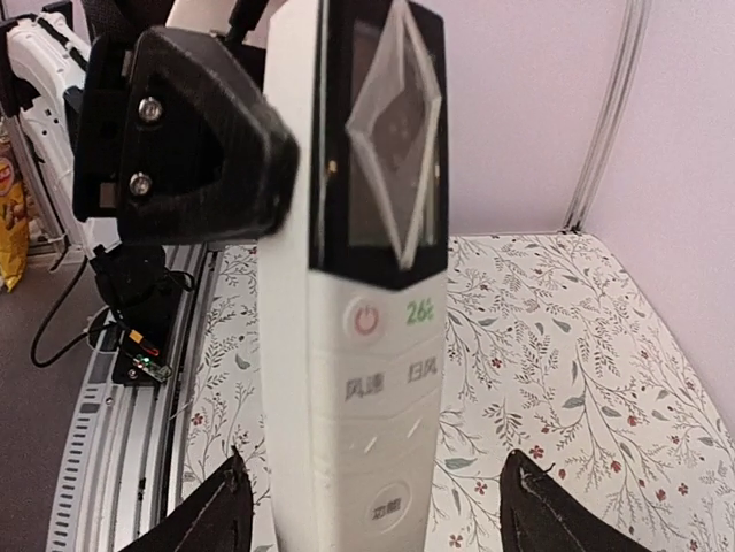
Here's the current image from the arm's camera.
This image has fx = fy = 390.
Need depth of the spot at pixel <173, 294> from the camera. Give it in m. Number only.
0.512
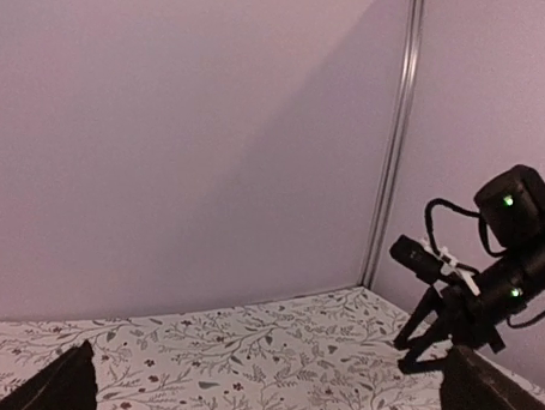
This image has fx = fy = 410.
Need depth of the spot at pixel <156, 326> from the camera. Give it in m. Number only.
0.699
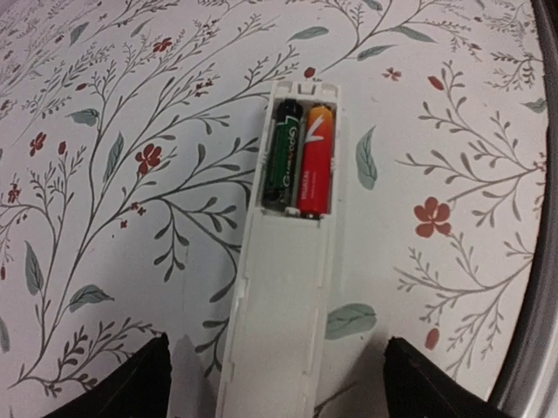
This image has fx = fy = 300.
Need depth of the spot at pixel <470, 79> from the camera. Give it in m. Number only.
0.138
